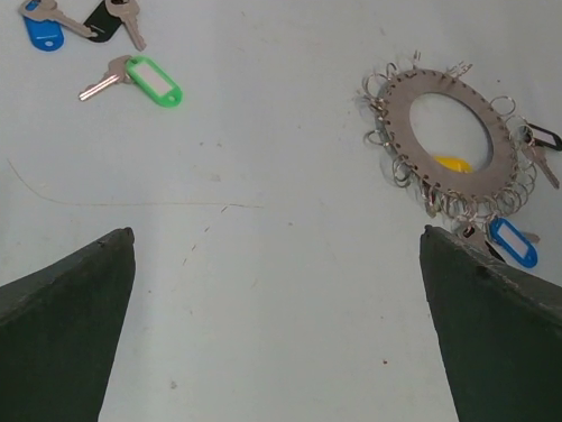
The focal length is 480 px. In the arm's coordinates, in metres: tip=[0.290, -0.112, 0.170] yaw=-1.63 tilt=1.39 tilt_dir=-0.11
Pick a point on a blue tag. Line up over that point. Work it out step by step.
Blue tag: at (508, 237)
Going straight down, the gripper lands at: (196, 343)
Gap right in the image ≈ 0.246 m
Gap up in the image ≈ 0.097 m
Image right, in the arm's axes = (cos(yaw), sin(yaw)) = (cos(-1.63), sin(-1.63)) = (-0.059, -0.998)
Image up, in the arm's axes = (-sin(yaw), cos(yaw)) = (0.998, -0.059)
Move = gap right × image right + gap up × image up = 0.246 × (-0.059, -0.998) + 0.097 × (0.998, -0.059) = (0.082, -0.251) m
Target = tip + move = (0.290, -0.112) + (0.082, -0.251) = (0.372, -0.363) m
Length of the move = √(0.082² + (-0.251)²) = 0.264 m
Already lined up (within 0.02 m)? 0.264 ≥ 0.02, so no
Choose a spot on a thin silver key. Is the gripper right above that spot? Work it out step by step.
Thin silver key: at (116, 76)
Going straight down, the gripper lands at: (196, 343)
Gap right in the image ≈ -0.075 m
Gap up in the image ≈ 0.179 m
Image right, in the arm's axes = (cos(yaw), sin(yaw)) = (cos(-1.63), sin(-1.63)) = (-0.059, -0.998)
Image up, in the arm's axes = (-sin(yaw), cos(yaw)) = (0.998, -0.059)
Move = gap right × image right + gap up × image up = -0.075 × (-0.059, -0.998) + 0.179 × (0.998, -0.059) = (0.183, 0.064) m
Target = tip + move = (0.290, -0.112) + (0.183, 0.064) = (0.473, -0.048) m
Length of the move = √(0.183² + 0.064²) = 0.194 m
Lined up (within 0.02 m)? 0.194 ≥ 0.02, so no
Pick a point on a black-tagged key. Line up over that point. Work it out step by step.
Black-tagged key: at (102, 20)
Going straight down, the gripper lands at: (196, 343)
Gap right in the image ≈ -0.093 m
Gap up in the image ≈ 0.229 m
Image right, in the arm's axes = (cos(yaw), sin(yaw)) = (cos(-1.63), sin(-1.63)) = (-0.059, -0.998)
Image up, in the arm's axes = (-sin(yaw), cos(yaw)) = (0.998, -0.059)
Move = gap right × image right + gap up × image up = -0.093 × (-0.059, -0.998) + 0.229 × (0.998, -0.059) = (0.234, 0.079) m
Target = tip + move = (0.290, -0.112) + (0.234, 0.079) = (0.524, -0.033) m
Length of the move = √(0.234² + 0.079²) = 0.247 m
Already lined up (within 0.02 m)? 0.247 ≥ 0.02, so no
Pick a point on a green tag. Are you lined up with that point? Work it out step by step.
Green tag: at (145, 73)
Going straight down, the gripper lands at: (196, 343)
Gap right in the image ≈ -0.055 m
Gap up in the image ≈ 0.185 m
Image right, in the arm's axes = (cos(yaw), sin(yaw)) = (cos(-1.63), sin(-1.63)) = (-0.059, -0.998)
Image up, in the arm's axes = (-sin(yaw), cos(yaw)) = (0.998, -0.059)
Move = gap right × image right + gap up × image up = -0.055 × (-0.059, -0.998) + 0.185 × (0.998, -0.059) = (0.188, 0.044) m
Target = tip + move = (0.290, -0.112) + (0.188, 0.044) = (0.478, -0.068) m
Length of the move = √(0.188² + 0.044²) = 0.193 m
Lined up (within 0.02 m)? 0.193 ≥ 0.02, so no
